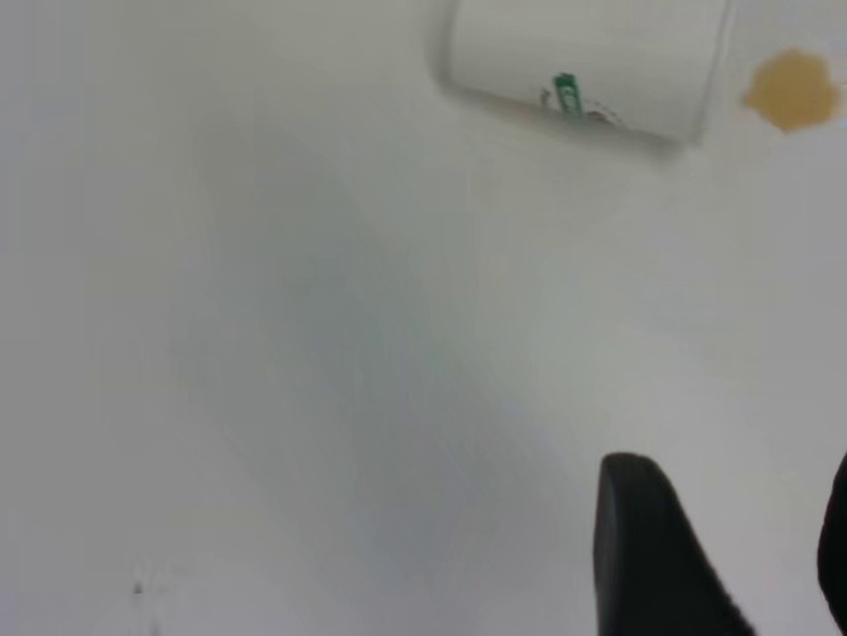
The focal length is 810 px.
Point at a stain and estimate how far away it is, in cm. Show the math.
Pixel: (790, 90)
Endpoints: (774, 56), (804, 127)
Span in pixels = √((804 - 774)² + (127 - 56)²) = 77 px
True span ≈ 4.1 cm
Depth = focal length · true span / span in pixels = 810 · 4.1 / 77 = 43.1 cm
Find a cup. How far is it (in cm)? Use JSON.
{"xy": [582, 66], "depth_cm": 39.6}
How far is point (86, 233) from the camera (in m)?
0.44
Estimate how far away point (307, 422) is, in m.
0.42
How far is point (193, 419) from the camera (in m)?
0.42
